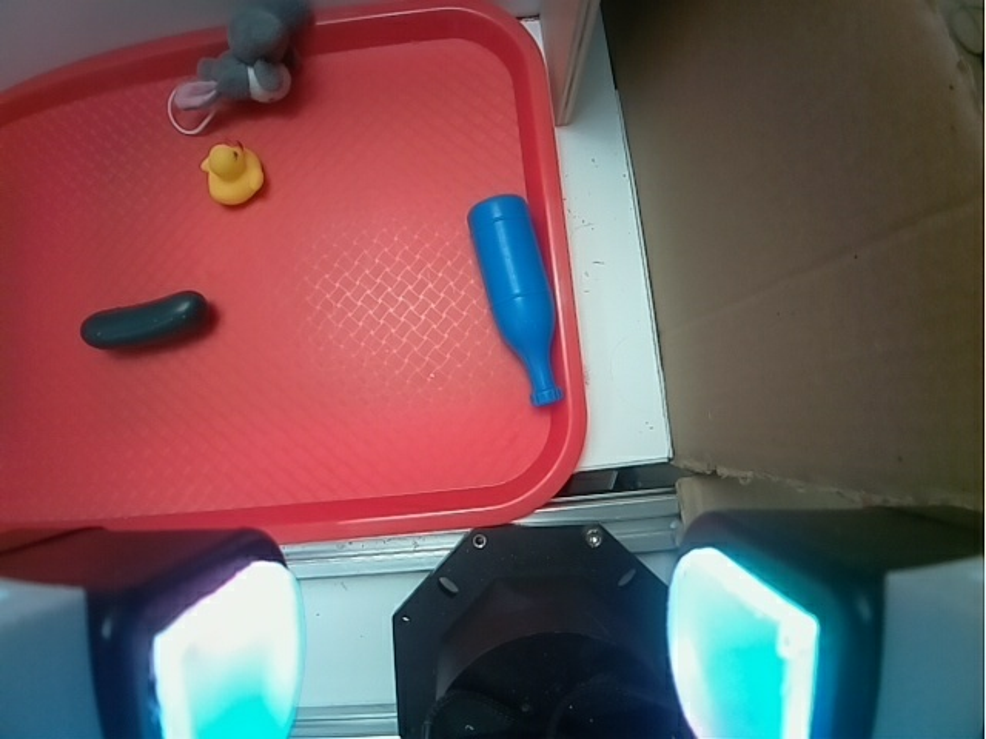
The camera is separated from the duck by 0.279m.
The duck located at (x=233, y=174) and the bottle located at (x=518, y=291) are 0.173m apart.
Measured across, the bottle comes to 0.032m.
